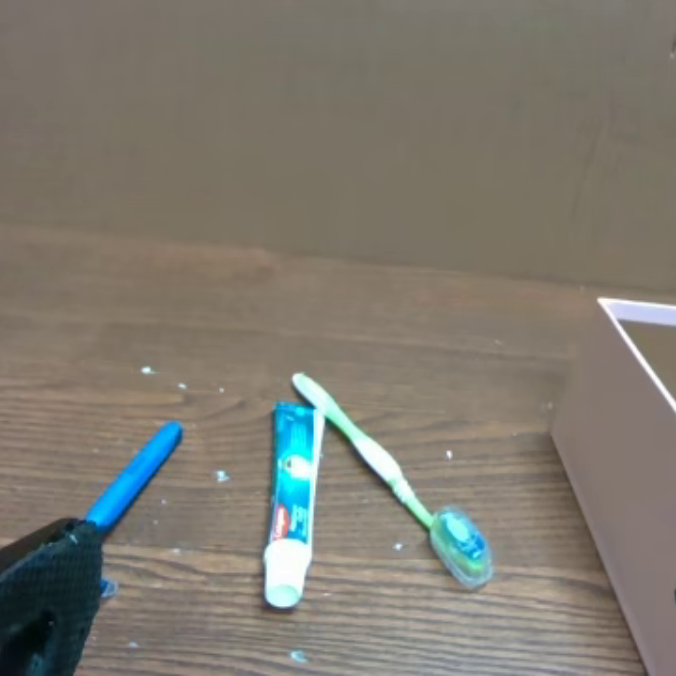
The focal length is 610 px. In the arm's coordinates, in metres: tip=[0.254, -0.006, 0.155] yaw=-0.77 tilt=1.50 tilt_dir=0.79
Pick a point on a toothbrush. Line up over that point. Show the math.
Toothbrush: pixel (457, 537)
Where the gripper would land: below the picture
Offset right in the picture ≈ 0.057 m
Offset up in the picture ≈ 0.143 m
Picture right, in the arm's axes = (cos(yaw), sin(yaw)) = (cos(-0.77), sin(-0.77)) = (0.718, -0.696)
Picture up, in the arm's axes = (-sin(yaw), cos(yaw)) = (0.696, 0.718)
Move = offset right × picture right + offset up × picture up = 0.057 × (0.718, -0.696) + 0.143 × (0.696, 0.718) = (0.140, 0.063) m
New position = tip + move = (0.254, -0.006) + (0.140, 0.063) = (0.394, 0.057) m
Distance to move = √(0.140² + 0.063²) = 0.154 m
Lined up to begin with (within 0.02 m)? 0.154 ≥ 0.02, so no
